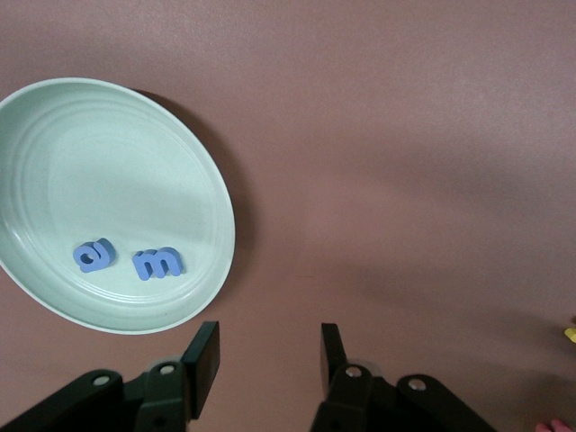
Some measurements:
[request] Sideways and up-down adjustment to point the claw at the round pale mint-green plate near (53, 135)?
A: 0.166 m to the right; 0.116 m down B: 0.166 m to the left; 0.116 m up C: 0.166 m to the right; 0.116 m up D: 0.166 m to the left; 0.116 m down
[reply] B
[request] to point at the blue foam rounded lowercase letter near (94, 254) how must the gripper move in left right and up down
A: 0.149 m to the right; 0.024 m down B: 0.149 m to the left; 0.024 m up C: 0.149 m to the right; 0.024 m up D: 0.149 m to the left; 0.024 m down
[reply] B
[request] remaining end effector advance to the blue foam rounded lowercase letter near (94, 254)?
A: 0.054 m B: 0.118 m
[reply] B
[request] How much more must the gripper move forward for its fingers to be level with the round pale mint-green plate near (53, 135)?
A: 0.011 m B: 0.103 m C: 0.049 m D: 0.024 m
[reply] B
